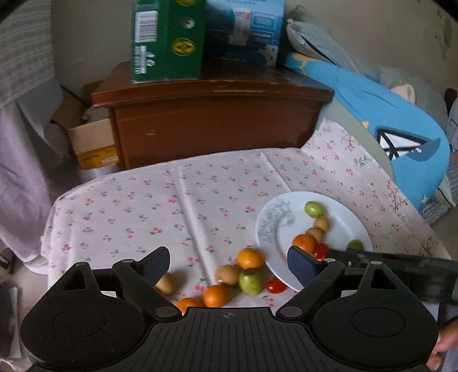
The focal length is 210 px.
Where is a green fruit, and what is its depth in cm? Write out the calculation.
Position in the image: (250, 284)
Edges: (239, 286), (260, 279)
Size in pixels = sqrt((260 - 239)^2 + (286 - 279)^2) = 22 px
Real size ≈ 2.6 cm
Distance from the camera = focal length * real size / size in pixels = 210 * 2.6 / 22 = 24.8 cm
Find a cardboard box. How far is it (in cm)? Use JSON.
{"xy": [167, 29], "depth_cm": 23.7}
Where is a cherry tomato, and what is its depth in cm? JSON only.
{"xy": [274, 286], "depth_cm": 24.8}
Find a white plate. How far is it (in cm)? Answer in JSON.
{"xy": [283, 219], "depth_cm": 34.1}
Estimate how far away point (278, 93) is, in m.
0.37
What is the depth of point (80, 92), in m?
0.55
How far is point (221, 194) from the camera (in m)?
0.37
